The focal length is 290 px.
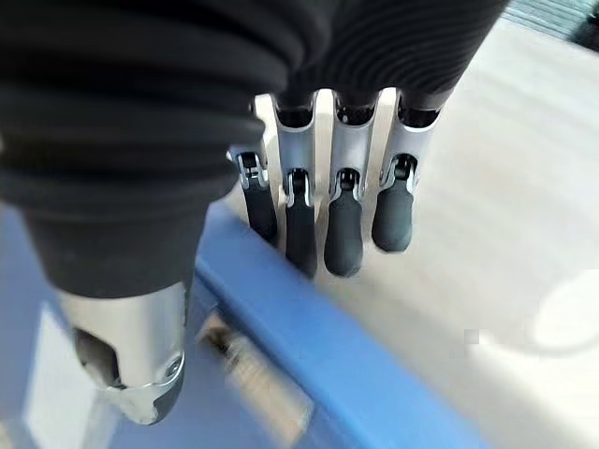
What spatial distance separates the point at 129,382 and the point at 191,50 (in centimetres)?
7.8

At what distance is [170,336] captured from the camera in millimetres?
77

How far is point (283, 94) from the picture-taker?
10.9 centimetres

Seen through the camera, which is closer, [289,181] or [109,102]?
[109,102]

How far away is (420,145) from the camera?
0.118 meters

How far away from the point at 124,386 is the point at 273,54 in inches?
3.38

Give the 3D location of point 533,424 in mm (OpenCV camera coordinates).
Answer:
(118, 88, 138)

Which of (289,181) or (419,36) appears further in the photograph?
(289,181)

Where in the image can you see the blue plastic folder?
[309, 345]

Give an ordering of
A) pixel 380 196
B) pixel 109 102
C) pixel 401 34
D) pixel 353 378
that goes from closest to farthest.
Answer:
pixel 109 102 < pixel 401 34 < pixel 353 378 < pixel 380 196

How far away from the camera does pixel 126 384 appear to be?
0.077m

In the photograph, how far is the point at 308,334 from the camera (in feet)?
0.387

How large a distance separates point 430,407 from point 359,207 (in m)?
0.085

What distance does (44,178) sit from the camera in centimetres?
4.6

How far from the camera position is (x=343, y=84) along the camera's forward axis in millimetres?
87

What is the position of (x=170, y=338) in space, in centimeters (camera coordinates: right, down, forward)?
(-3.0, 2.6, 7.7)

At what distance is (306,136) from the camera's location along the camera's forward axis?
13.0 centimetres

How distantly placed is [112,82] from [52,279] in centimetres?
4.3
